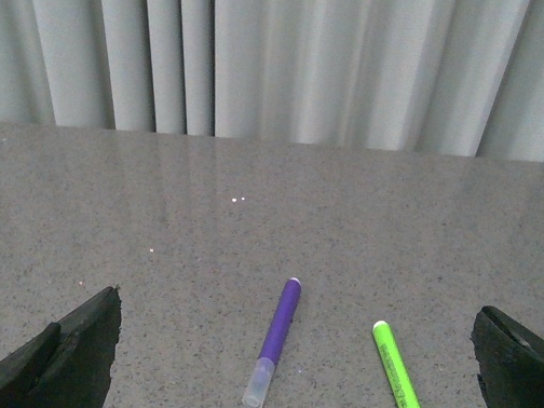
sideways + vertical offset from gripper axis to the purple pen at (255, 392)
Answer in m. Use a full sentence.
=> To center the purple pen at (255, 392) on the tool axis, the gripper moves 0.009 m to the left and 0.208 m down.
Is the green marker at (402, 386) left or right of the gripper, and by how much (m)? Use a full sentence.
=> Compared with the fingertips, the green marker at (402, 386) sits off to the side by 0.101 m to the right.
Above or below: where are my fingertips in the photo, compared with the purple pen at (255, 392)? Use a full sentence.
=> In the photo, the fingertips are above the purple pen at (255, 392).
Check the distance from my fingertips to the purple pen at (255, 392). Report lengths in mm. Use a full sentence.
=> From the end effector fingertips to the purple pen at (255, 392) it is 248 mm.
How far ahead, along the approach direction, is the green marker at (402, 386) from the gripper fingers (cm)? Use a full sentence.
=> Only counting the approach direction, the green marker at (402, 386) is forward of the fingertip plane by 13.6 cm.
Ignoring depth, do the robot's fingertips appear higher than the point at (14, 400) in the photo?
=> Yes.
